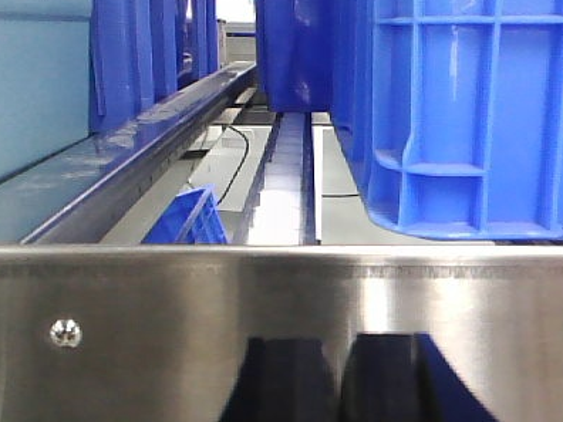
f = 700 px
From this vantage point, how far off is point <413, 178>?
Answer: Roughly 26.3 cm
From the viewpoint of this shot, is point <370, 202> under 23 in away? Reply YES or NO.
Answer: YES
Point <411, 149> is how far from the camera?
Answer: Roughly 26.0 cm
